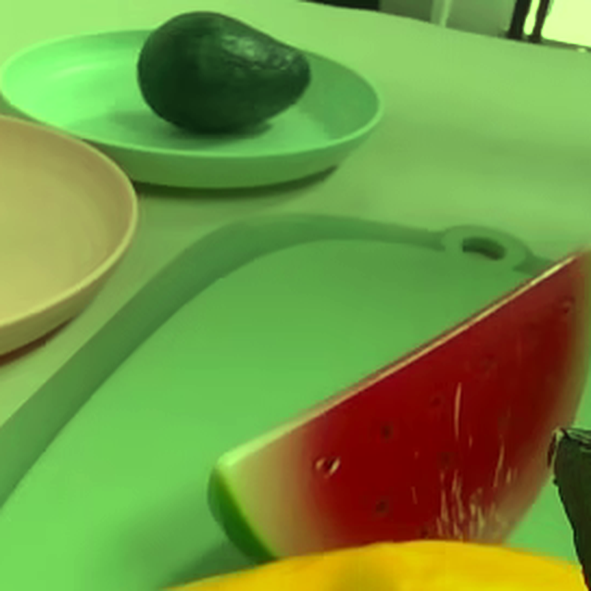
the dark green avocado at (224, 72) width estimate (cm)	7.3
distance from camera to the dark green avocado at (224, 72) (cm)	38.9
